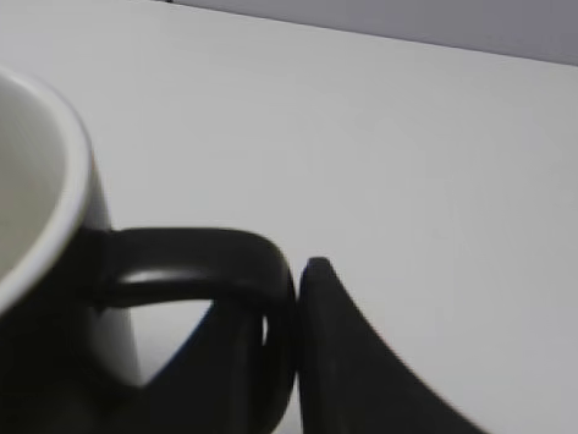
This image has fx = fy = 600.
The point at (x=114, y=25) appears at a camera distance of 0.28 metres.
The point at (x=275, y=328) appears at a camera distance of 0.10 metres.
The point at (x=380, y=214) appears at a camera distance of 0.21 metres.
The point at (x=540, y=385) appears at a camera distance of 0.17 metres.
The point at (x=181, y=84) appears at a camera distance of 0.25 metres.
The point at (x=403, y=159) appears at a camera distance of 0.23 metres.
